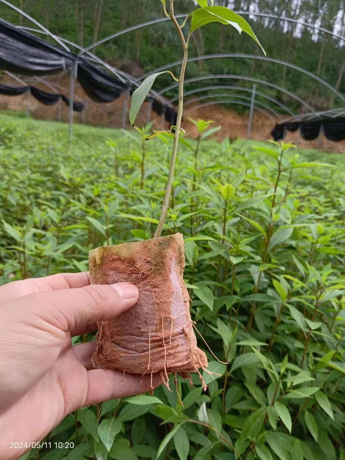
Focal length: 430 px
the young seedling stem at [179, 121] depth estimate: 289 mm
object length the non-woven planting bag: 99 mm
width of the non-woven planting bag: 63 mm
